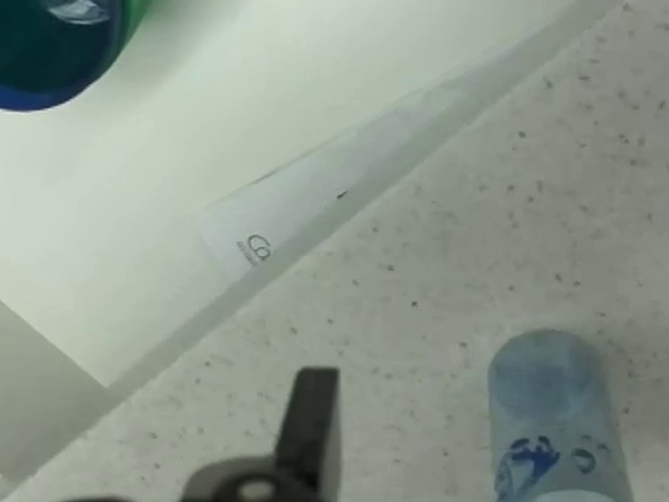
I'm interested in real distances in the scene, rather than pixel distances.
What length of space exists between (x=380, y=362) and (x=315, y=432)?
0.169m

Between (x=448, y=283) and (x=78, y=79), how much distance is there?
0.548ft

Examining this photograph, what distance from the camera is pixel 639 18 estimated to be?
241 millimetres

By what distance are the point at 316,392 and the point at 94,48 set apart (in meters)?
0.276

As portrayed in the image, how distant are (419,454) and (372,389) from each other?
0.101 feet

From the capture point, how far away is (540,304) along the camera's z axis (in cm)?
28.1

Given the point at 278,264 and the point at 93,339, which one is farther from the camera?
the point at 93,339

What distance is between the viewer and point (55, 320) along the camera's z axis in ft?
1.684

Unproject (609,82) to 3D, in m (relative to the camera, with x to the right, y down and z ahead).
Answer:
(0.075, -0.046, 0.249)

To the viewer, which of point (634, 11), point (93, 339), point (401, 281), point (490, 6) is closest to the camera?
point (634, 11)

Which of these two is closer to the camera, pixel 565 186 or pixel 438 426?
pixel 565 186

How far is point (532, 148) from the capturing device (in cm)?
26.0

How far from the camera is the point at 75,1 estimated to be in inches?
16.18

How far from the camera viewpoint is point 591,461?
23.3cm

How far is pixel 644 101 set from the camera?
250mm

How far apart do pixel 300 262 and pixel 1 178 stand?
24.9cm

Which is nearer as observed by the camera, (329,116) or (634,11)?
(634,11)

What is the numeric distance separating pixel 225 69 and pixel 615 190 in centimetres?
22.4

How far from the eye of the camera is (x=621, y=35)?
0.799 feet

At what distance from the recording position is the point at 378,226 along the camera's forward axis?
277 mm

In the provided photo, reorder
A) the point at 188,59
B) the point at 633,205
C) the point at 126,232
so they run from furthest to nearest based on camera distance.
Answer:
the point at 126,232
the point at 188,59
the point at 633,205

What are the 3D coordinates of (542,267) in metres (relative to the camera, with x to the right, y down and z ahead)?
(0.063, 0.005, 0.276)

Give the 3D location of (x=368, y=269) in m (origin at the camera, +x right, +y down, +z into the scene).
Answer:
(0.011, 0.006, 0.284)
